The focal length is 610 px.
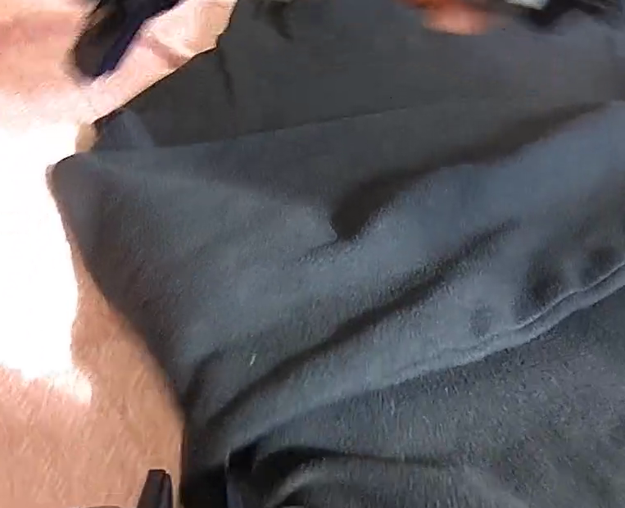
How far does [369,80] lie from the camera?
31.6 centimetres

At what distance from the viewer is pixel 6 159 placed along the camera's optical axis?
0.883 feet

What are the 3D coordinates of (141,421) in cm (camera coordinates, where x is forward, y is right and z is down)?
(18.1, -5.3, 5.2)

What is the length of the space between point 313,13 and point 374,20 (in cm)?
3.6

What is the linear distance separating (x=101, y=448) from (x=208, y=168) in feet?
0.424

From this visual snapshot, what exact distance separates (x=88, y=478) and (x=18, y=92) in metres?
0.240

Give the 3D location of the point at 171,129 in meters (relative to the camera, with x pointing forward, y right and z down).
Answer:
(0.284, -0.066, -0.061)

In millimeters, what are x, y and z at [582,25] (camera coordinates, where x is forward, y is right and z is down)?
(394, 201, -169)

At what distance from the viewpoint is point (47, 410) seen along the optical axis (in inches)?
7.01

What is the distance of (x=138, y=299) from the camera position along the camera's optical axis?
206 mm

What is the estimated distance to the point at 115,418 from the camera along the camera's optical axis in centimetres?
18.1

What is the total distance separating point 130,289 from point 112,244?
24mm

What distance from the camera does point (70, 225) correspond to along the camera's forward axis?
0.238m

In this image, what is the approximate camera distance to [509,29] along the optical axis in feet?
1.199

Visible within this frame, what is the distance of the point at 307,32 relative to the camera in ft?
1.121

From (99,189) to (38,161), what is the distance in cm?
5.6

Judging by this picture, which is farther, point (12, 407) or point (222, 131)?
point (222, 131)

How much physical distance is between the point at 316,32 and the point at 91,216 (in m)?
0.182

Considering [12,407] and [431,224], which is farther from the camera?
[431,224]

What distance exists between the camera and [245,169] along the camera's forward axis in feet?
0.847
